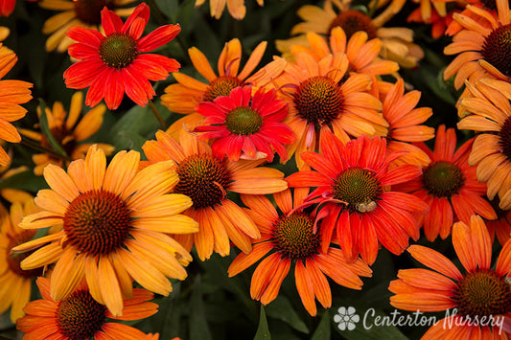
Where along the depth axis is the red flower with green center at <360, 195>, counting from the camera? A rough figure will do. 32 centimetres
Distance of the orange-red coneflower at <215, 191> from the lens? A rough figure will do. 33 centimetres
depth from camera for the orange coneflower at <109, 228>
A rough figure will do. 30 centimetres
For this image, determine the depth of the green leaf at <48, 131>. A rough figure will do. 40 centimetres
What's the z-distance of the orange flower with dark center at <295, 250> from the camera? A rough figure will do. 33 centimetres
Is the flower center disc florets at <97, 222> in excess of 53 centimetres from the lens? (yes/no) no
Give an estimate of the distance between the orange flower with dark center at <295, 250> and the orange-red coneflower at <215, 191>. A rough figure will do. 5 centimetres
